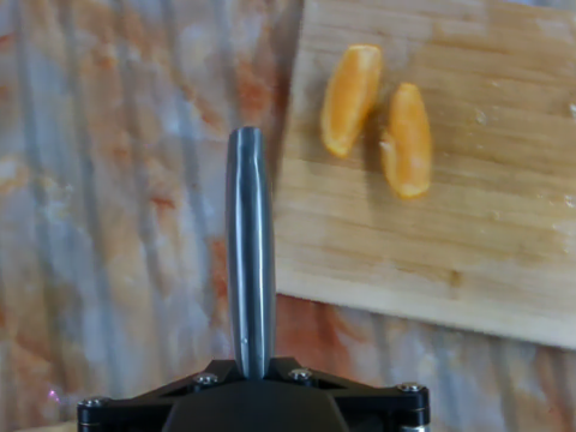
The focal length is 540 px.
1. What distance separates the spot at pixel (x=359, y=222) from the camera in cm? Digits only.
39.1
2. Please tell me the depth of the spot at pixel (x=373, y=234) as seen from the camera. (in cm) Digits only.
39.0
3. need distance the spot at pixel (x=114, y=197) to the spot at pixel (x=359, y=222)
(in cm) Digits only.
18.6
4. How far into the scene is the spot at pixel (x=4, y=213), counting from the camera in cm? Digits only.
40.9
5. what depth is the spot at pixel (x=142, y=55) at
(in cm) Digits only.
42.0
